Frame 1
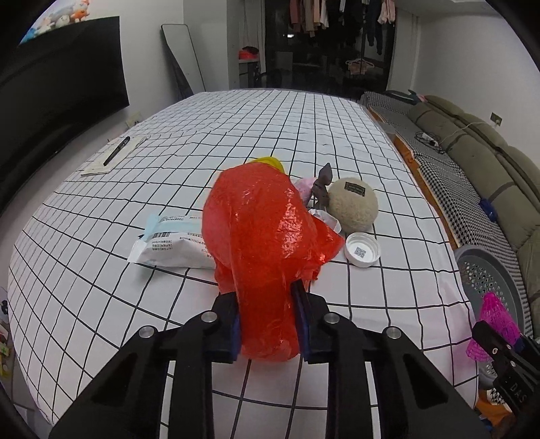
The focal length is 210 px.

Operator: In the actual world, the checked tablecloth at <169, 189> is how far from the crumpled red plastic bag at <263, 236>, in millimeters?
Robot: 248 mm
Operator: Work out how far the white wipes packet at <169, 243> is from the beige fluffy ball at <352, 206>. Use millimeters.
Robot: 186 mm
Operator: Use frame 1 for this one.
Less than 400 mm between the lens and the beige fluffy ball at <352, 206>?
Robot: yes
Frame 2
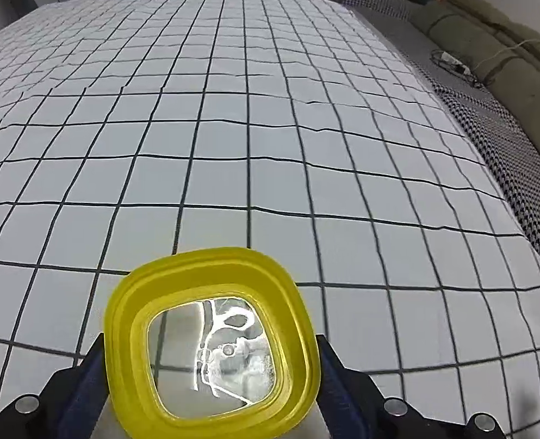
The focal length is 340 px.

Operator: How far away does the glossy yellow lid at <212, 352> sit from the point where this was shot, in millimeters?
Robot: 138 mm
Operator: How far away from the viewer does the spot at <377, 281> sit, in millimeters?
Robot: 178 mm
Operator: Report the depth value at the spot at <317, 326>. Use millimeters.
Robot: 155 mm
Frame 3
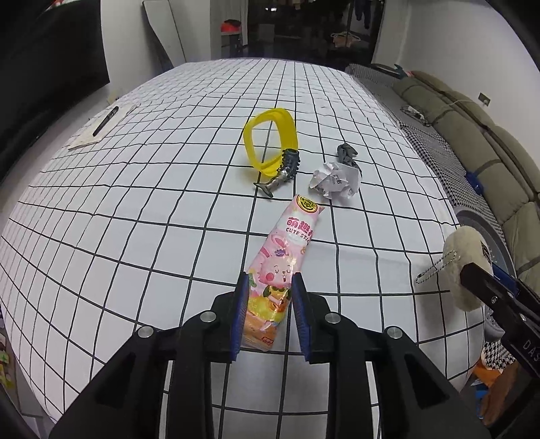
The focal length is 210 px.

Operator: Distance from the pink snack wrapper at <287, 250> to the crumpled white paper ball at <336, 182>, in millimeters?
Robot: 97 mm
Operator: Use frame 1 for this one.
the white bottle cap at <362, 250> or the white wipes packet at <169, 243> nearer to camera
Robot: the white wipes packet
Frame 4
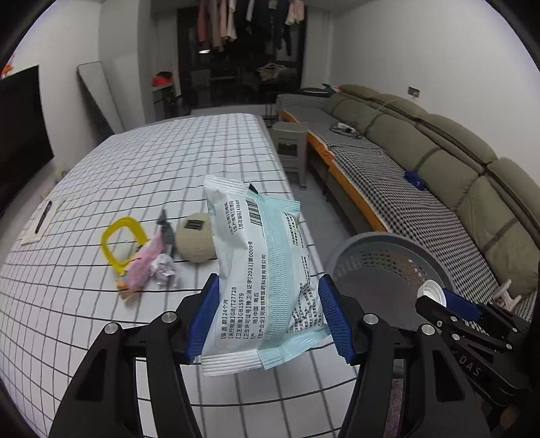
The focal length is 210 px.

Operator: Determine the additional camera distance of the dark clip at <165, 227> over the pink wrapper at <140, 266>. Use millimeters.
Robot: 38 mm
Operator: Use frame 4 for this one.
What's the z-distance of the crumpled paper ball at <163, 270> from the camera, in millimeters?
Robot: 225 mm
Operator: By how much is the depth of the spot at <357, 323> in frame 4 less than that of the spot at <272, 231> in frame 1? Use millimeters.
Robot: 25 mm
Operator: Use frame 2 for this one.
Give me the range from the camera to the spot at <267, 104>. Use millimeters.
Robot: 283 mm
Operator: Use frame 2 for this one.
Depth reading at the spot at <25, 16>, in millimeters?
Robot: 569 mm
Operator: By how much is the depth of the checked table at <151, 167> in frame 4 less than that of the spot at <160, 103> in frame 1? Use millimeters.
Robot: 1071 mm
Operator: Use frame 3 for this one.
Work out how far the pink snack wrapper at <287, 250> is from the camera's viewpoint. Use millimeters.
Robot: 140 mm
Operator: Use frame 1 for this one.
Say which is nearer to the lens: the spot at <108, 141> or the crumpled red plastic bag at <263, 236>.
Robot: the crumpled red plastic bag at <263, 236>
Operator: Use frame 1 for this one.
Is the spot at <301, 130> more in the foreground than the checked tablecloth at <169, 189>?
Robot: no
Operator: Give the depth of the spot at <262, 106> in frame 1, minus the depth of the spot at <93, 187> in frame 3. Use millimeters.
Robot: 408 mm
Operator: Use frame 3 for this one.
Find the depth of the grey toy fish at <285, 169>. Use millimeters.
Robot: 215 mm
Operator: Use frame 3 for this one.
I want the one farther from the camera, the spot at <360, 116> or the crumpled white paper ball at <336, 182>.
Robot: the spot at <360, 116>
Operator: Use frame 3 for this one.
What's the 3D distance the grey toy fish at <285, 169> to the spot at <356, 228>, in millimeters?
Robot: 96 mm
